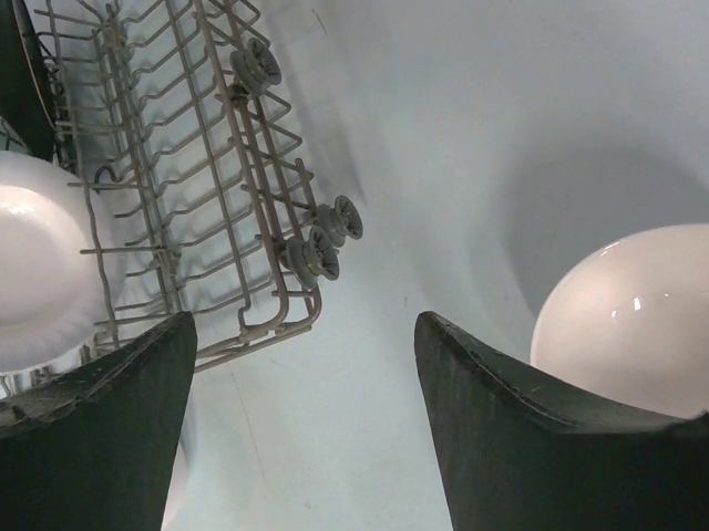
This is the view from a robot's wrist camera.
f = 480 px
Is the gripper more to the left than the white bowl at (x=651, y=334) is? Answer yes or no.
yes
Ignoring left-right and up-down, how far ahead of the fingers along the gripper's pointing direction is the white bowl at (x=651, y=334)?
4.3 cm
